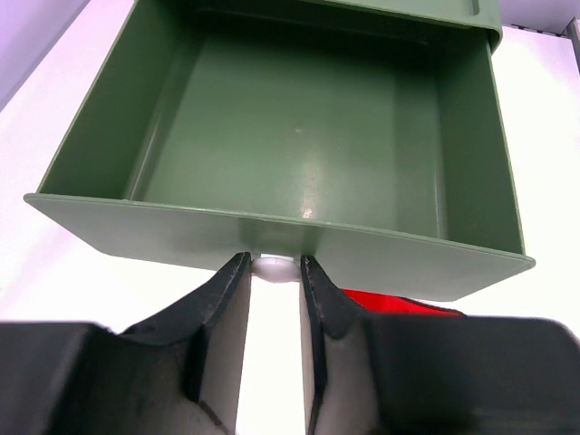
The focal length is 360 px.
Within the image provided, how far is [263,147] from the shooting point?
8.11 inches

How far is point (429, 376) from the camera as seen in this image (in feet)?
0.101

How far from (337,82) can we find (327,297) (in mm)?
175

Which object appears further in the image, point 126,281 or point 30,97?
point 30,97

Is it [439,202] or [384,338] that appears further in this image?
[439,202]

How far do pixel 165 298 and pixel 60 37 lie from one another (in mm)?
390

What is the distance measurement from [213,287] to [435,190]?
0.475ft

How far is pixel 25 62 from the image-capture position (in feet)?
1.428

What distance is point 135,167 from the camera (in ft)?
0.640

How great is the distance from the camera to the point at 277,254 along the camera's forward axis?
0.462 feet

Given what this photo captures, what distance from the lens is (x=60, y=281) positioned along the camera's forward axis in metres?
0.314

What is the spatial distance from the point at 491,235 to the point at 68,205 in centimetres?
16.6

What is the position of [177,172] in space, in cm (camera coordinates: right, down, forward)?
(-6.1, -2.8, 19.8)

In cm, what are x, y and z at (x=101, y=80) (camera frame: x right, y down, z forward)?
(-8.5, -6.6, 16.1)

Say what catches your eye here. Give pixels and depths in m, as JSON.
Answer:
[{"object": "small white knob", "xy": [273, 266], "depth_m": 0.135}, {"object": "green drawer", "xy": [273, 231], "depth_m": 0.124}]

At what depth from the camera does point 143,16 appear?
190mm

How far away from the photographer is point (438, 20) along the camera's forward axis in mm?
174
